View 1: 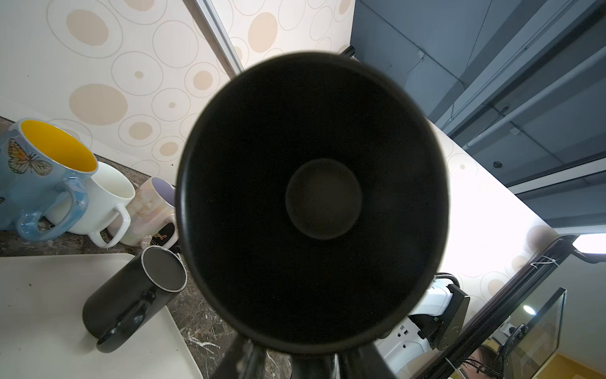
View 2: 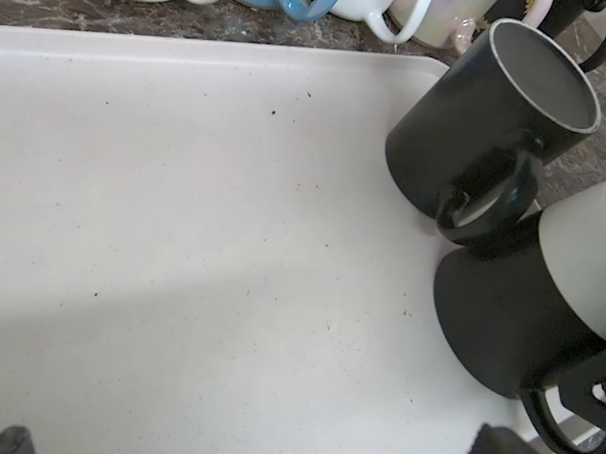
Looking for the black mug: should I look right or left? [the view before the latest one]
left

